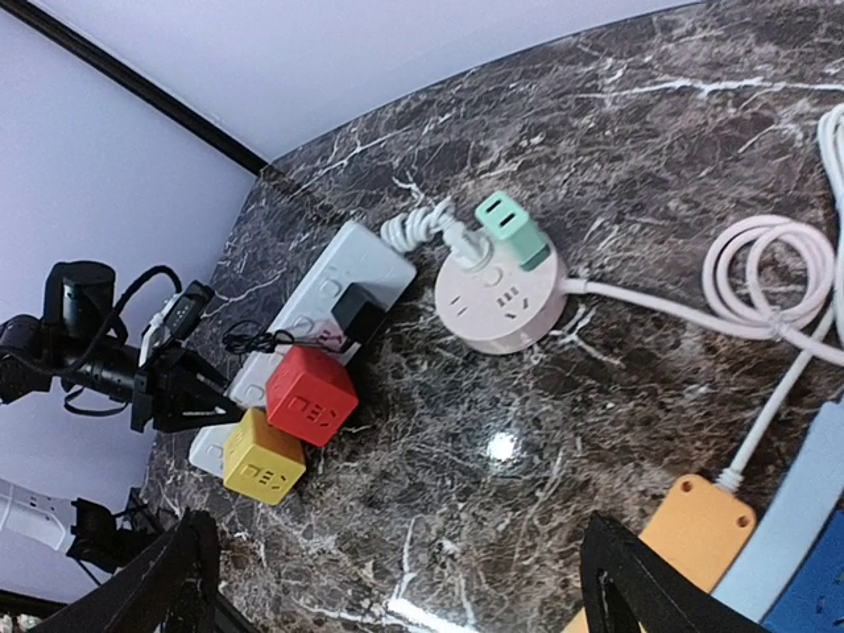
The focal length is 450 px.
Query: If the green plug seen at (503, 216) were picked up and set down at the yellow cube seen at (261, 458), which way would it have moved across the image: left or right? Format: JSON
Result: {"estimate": "left"}
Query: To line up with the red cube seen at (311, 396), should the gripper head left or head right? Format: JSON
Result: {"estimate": "left"}
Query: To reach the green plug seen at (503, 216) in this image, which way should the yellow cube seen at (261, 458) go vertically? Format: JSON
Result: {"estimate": "up"}
